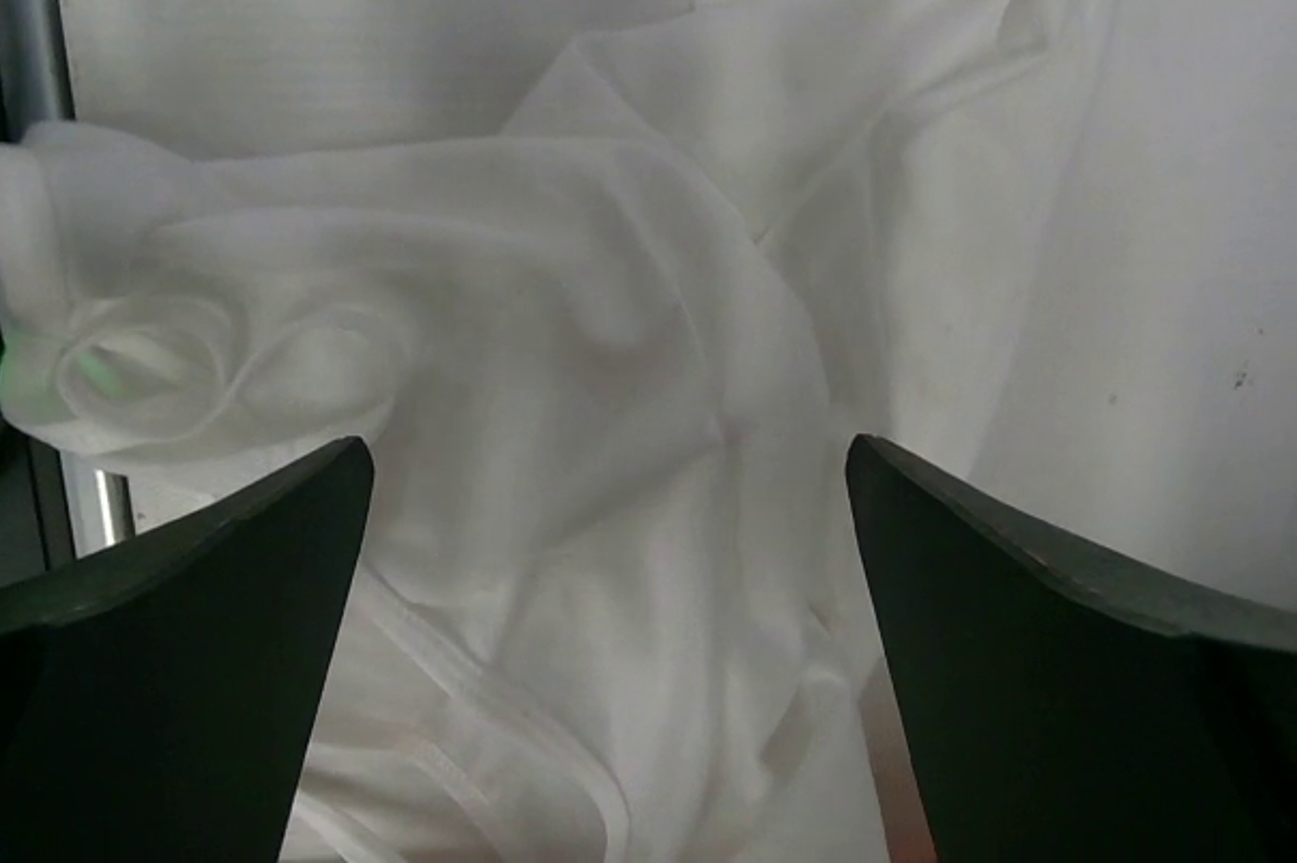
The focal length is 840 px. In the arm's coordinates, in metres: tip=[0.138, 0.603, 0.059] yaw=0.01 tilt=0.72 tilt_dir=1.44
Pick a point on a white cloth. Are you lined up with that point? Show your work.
White cloth: pixel (606, 327)
Going straight down, the gripper lands at: (595, 431)
Offset right in the picture: about 0.003 m
Offset up in the picture: about 0.020 m
Picture right, in the arm's axes = (cos(yaw), sin(yaw)) = (cos(0.01), sin(0.01)) = (1.000, 0.010)
Picture up, in the arm's axes = (-sin(yaw), cos(yaw)) = (-0.010, 1.000)
Move = offset right * picture right + offset up * picture up = 0.003 * (1.000, 0.010) + 0.020 * (-0.010, 1.000) = (0.003, 0.020) m
Goal = tip + move = (0.138, 0.603) + (0.003, 0.020) = (0.141, 0.623) m
Length of the move = sqrt(0.003^2 + 0.020^2) = 0.02022 m
Lined up (within 0.02 m)? 0.02022 >= 0.02, so no
